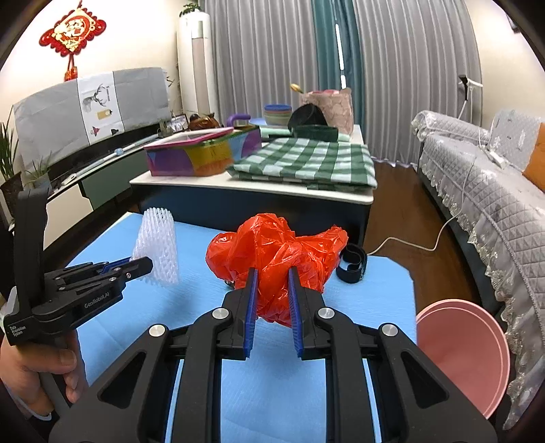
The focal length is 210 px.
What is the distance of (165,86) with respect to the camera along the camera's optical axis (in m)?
1.361

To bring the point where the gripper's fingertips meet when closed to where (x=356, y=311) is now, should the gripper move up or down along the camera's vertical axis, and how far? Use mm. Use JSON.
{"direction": "down", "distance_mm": 78}

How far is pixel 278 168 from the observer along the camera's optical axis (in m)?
0.345

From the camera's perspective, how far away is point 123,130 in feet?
3.770

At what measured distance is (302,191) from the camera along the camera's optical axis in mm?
319

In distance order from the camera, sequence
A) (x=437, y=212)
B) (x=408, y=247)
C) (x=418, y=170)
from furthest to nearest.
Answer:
(x=418, y=170), (x=437, y=212), (x=408, y=247)

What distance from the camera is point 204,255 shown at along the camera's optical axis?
1.172 feet

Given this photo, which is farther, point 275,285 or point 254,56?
point 254,56

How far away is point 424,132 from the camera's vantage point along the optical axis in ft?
3.602

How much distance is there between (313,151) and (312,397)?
1.527ft

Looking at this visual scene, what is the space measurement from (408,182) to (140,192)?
1690mm

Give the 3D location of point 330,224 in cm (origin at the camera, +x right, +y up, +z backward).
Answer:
(9.3, -0.1, -32.4)

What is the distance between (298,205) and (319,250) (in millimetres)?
181

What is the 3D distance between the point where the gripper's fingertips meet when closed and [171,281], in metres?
0.147

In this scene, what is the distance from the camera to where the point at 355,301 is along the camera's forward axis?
0.837 ft

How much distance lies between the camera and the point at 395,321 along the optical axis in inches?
8.50

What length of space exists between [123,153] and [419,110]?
2538 mm

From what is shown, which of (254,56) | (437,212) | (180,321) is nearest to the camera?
(180,321)

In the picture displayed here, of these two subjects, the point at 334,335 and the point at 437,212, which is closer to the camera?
the point at 334,335

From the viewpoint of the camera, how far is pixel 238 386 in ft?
0.560

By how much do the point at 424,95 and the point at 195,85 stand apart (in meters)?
2.197

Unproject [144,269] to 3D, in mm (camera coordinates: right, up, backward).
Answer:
(-132, -47, -184)

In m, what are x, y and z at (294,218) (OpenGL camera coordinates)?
(0.036, 0.008, -0.344)

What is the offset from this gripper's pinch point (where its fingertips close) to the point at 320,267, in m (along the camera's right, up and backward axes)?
(0.032, 0.007, -0.011)

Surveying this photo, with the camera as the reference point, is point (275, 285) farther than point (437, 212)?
No

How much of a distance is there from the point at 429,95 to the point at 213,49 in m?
2.293

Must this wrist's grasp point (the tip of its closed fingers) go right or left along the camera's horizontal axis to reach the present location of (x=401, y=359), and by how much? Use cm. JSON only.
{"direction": "right", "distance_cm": 4.1}
